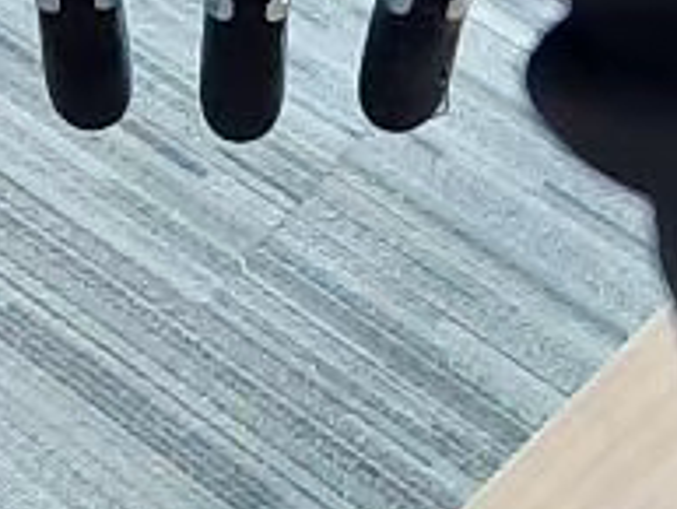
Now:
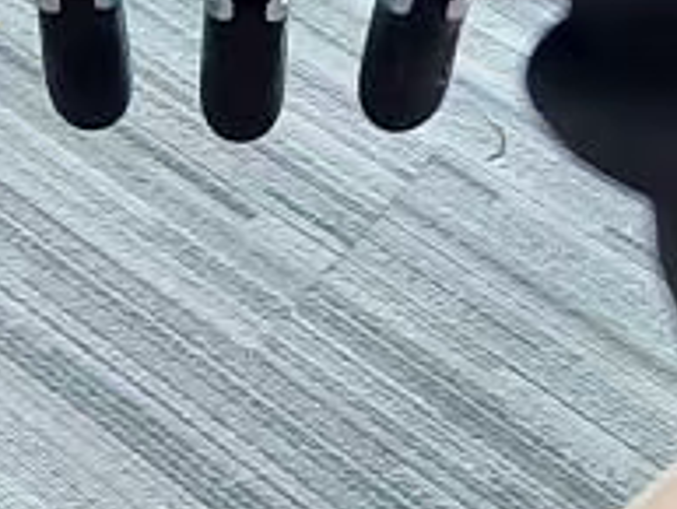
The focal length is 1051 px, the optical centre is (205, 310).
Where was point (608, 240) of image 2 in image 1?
[548, 196]
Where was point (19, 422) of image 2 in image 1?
out of view
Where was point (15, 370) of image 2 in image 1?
out of view
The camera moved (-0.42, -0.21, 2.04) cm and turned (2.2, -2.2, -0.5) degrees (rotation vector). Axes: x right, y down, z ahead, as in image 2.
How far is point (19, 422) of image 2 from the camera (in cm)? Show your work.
Match in image 1: out of view, so can't triangulate
Estimated depth ≈ 64.7 cm
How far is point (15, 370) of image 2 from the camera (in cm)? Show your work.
Match in image 1: out of view, so can't triangulate
Estimated depth ≈ 67.0 cm
